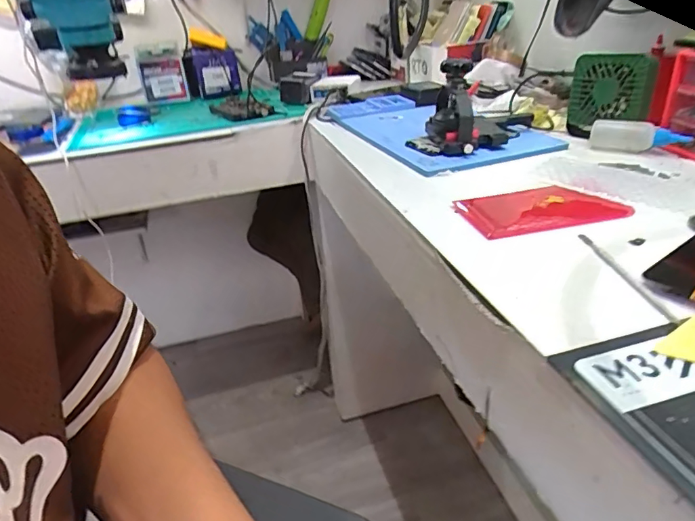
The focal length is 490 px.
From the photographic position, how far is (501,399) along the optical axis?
38.7 cm

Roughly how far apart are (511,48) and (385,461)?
3.133 feet

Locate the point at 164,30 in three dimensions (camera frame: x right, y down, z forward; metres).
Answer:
(-0.376, -0.473, 1.007)

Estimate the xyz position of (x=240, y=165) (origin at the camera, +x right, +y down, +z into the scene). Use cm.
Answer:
(-18.7, -16.7, 85.9)

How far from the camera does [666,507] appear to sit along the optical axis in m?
0.235

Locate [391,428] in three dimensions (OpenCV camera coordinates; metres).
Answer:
(0.114, 0.432, 1.258)

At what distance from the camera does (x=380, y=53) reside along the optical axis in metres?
1.095

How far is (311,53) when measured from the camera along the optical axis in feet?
3.533

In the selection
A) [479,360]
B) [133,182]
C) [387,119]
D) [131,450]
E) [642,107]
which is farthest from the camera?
[133,182]

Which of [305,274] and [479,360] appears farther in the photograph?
[305,274]

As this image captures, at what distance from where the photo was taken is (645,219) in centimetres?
46.1

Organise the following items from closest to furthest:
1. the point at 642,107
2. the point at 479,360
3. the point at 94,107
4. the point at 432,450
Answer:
the point at 479,360 < the point at 642,107 < the point at 94,107 < the point at 432,450

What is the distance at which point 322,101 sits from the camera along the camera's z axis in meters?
0.918

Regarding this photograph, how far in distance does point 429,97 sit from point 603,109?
29.3 cm

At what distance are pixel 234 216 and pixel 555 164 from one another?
99.9 centimetres

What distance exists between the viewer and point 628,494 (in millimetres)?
259

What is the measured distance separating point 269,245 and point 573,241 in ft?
3.410

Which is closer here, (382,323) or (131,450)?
(131,450)

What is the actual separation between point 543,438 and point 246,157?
673 millimetres

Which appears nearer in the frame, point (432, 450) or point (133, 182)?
point (133, 182)

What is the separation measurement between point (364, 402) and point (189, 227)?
2.365 feet

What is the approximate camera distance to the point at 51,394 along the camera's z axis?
200mm

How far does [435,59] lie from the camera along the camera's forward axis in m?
0.843
